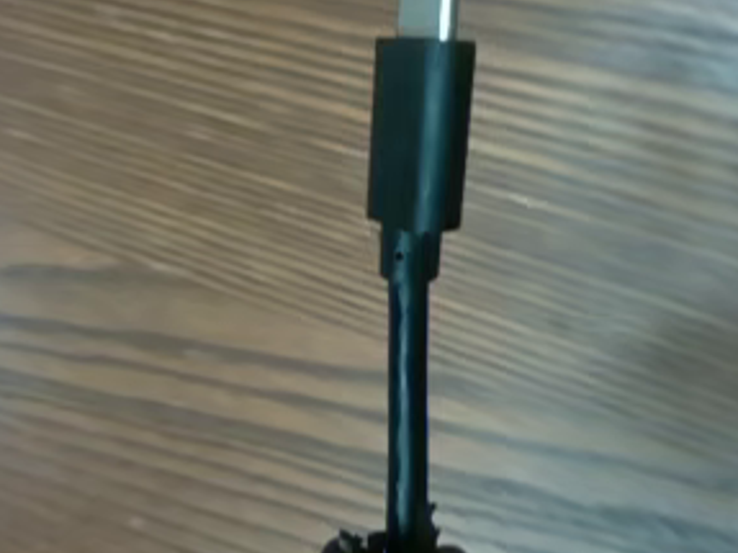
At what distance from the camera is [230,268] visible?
0.771ft

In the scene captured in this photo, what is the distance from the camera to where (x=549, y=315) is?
7.67 inches

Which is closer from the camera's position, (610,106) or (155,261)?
(610,106)

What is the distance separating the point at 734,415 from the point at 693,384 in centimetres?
1.1

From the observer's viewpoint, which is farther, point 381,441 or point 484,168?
point 381,441

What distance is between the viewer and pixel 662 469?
18.8cm

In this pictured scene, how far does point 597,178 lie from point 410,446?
11.2cm

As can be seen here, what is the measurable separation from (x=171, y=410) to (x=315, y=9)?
124 millimetres

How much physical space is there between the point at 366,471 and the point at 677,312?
93 mm

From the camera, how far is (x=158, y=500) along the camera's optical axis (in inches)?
10.25

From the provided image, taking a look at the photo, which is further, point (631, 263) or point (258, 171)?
point (258, 171)

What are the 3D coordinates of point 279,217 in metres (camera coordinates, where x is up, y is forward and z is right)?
(0.016, 0.226, -0.023)

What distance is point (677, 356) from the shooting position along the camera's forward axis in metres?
0.183

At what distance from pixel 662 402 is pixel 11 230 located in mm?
205

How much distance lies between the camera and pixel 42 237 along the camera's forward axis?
26.6 cm

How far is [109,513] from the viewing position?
27.1 centimetres

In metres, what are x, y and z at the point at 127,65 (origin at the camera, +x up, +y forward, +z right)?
(0.060, 0.242, -0.068)

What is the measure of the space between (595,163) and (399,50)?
11.1 centimetres

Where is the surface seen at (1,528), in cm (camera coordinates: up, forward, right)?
(-8.8, 29.7, -12.7)

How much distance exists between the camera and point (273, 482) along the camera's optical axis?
0.239m

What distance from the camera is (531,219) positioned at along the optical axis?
0.194 m

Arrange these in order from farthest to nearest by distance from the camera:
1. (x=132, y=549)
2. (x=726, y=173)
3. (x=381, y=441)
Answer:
(x=132, y=549)
(x=381, y=441)
(x=726, y=173)

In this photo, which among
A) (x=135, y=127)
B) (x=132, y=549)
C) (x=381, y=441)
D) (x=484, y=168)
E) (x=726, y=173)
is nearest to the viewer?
(x=726, y=173)
